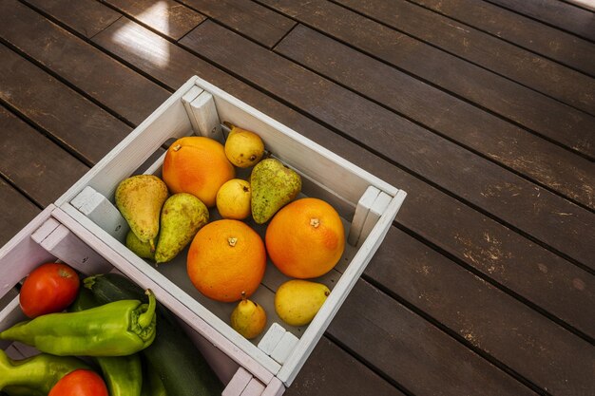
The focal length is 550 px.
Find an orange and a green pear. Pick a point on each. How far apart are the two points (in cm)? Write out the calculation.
Orange: at (226, 260), depth: about 67.5 cm
Green pear: at (142, 204), depth: about 72.4 cm
Offset across the image: about 13.7 cm
Depth offset = 72.4 - 67.5 = 4.9 cm
Straight-line distance = sqrt(offset across the image^2 + depth offset^2) = sqrt(13.7^2 + 4.9^2) = 14.5 cm
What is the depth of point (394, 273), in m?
1.030
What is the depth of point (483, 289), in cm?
101.4
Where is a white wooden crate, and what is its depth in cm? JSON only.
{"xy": [284, 145], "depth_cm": 77.1}
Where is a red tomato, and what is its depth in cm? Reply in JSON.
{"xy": [48, 290], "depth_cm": 68.1}
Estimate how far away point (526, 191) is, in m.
1.119
